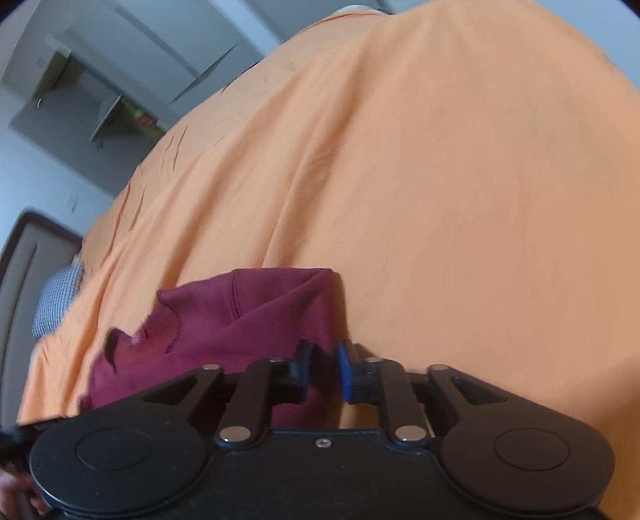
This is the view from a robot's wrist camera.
Question: Which lies at the greater depth: the surface at [245, 81] or the surface at [382, 283]?
Answer: The surface at [245, 81] is farther.

Question: Could you estimate how far the surface at [168, 271] is from the camera?
Answer: Approximately 29.9 cm.

Question: Which is farther out, the surface at [520, 221] or the surface at [556, 405]?
Answer: That's the surface at [520, 221].

